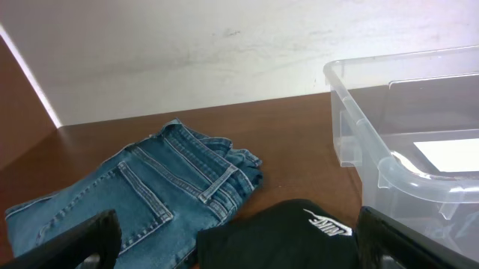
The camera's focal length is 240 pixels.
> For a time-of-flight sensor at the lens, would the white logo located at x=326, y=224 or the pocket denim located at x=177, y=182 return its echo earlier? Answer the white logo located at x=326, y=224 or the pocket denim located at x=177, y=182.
the white logo
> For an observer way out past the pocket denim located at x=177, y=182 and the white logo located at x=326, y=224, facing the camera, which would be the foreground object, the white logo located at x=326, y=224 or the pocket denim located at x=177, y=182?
the pocket denim
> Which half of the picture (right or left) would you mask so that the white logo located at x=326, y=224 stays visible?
left
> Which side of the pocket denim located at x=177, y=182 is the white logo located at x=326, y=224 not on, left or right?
left
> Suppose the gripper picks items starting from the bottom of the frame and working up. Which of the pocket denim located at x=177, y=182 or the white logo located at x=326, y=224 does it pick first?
the white logo
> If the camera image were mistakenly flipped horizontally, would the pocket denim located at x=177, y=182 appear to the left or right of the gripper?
right
